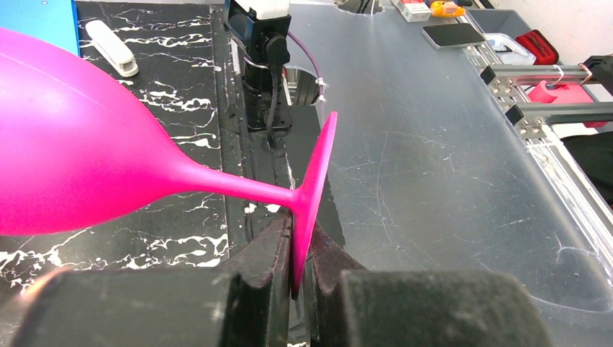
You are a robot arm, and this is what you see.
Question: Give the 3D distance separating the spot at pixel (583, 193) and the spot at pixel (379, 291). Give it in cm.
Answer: My estimate is 69.6 centimeters.

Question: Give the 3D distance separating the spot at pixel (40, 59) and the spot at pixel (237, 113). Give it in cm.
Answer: My estimate is 40.4 centimeters.

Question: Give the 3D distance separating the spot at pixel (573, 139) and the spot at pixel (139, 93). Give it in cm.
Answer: My estimate is 82.4 centimeters.

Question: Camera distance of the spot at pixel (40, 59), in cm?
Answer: Approximately 9.9 centimeters.

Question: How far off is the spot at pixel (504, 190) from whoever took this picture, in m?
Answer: Somewhere near 0.505 meters.

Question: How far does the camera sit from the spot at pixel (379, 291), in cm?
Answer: 3.2 centimeters, roughly.

